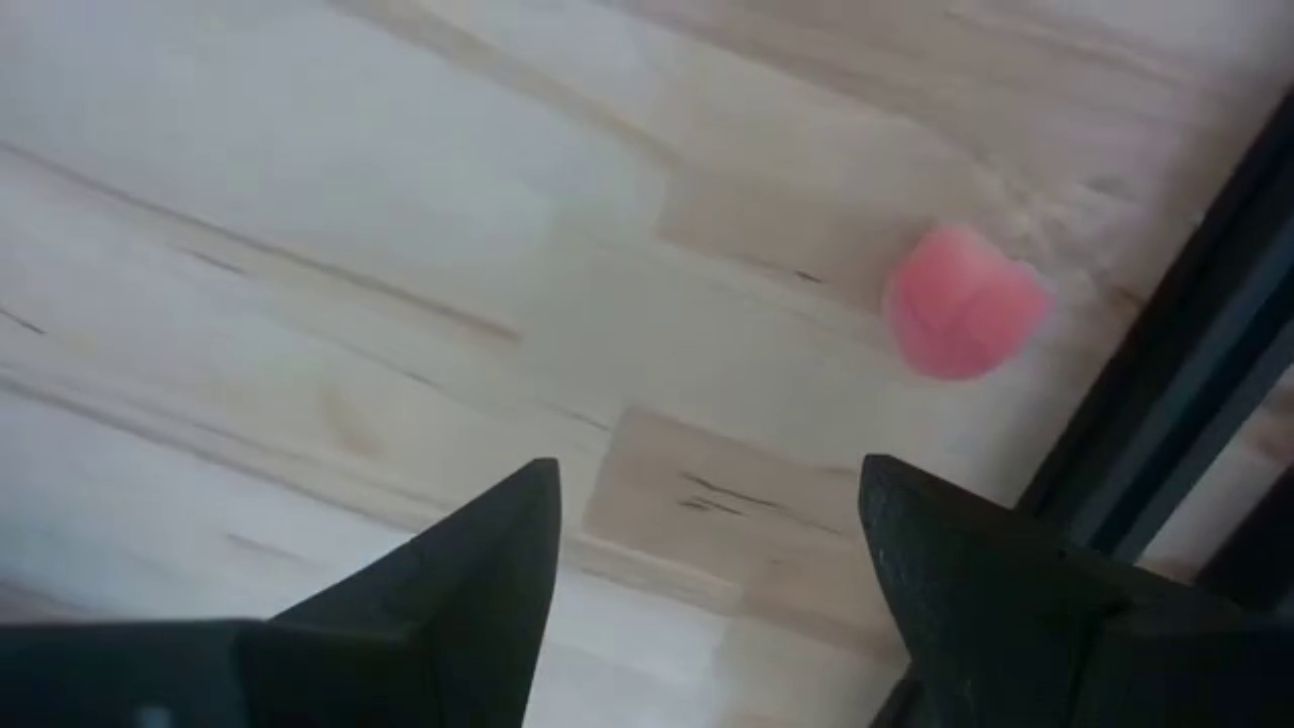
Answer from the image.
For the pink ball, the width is 32 mm.
